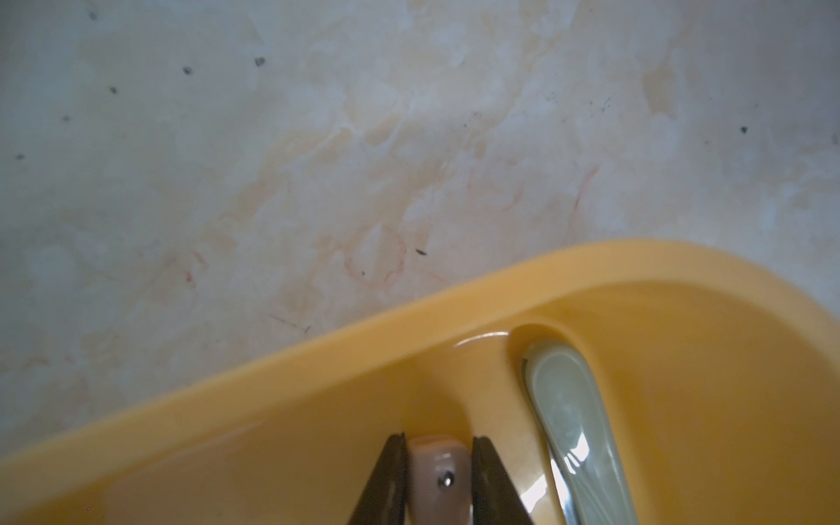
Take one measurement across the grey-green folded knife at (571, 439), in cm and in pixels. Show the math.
Actual size ~ 1.9 cm
Edge pixels: (548, 446), (610, 428)
Size in pixels = sqrt((610 - 548)**2 + (446 - 428)**2) = 65 px
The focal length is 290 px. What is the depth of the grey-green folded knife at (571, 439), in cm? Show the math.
Distance = focal length * actual size / size in pixels = 290 * 1.9 / 65 = 8.5 cm
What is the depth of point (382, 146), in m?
0.09
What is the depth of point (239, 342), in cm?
8.6
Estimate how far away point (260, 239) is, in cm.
8.8
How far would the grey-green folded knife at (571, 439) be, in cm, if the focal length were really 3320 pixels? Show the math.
Distance = focal length * actual size / size in pixels = 3320 * 1.9 / 65 = 97.0 cm
